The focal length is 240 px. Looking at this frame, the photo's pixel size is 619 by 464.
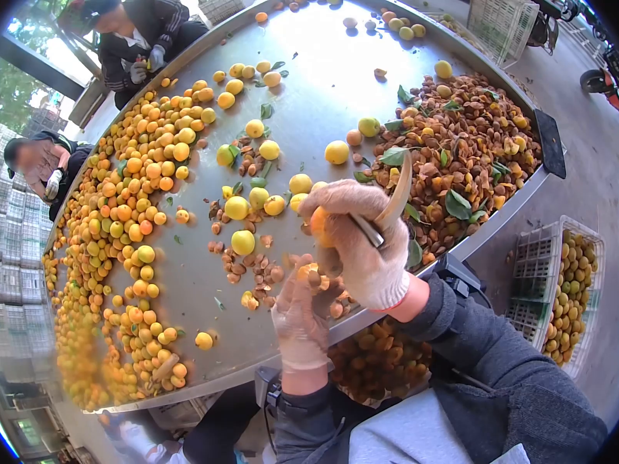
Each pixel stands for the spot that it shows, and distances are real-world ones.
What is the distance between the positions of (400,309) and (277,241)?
0.926ft

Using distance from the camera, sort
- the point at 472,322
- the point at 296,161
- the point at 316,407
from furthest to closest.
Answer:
the point at 296,161 → the point at 316,407 → the point at 472,322

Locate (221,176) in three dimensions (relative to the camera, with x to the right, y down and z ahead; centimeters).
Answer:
(-20.9, -13.3, 53.1)

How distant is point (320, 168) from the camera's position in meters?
0.46

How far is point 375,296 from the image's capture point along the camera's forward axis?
20.4cm

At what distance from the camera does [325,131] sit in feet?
1.55

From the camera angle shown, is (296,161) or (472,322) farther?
(296,161)

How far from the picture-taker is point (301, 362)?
25.6 centimetres

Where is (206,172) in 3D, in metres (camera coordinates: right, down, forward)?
(-0.260, -0.152, 0.551)

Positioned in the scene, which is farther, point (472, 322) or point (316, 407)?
point (316, 407)

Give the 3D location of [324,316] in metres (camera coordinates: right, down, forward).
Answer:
(0.019, 0.112, 0.300)

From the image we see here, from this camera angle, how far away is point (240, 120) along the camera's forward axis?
1.803 ft

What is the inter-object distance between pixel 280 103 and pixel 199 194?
29.9 centimetres

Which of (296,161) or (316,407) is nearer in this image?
(316,407)

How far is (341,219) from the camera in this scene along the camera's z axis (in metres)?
0.19

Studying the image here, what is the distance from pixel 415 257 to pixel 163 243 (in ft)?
1.83

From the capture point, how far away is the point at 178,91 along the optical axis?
67.0cm

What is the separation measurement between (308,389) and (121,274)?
74.9 cm

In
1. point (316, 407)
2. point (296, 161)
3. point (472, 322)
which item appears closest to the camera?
point (472, 322)

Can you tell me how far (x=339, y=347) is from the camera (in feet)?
1.79

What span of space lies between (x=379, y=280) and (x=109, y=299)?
82.8cm

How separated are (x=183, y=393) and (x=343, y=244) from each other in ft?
1.73

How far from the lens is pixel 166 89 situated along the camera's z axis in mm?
673
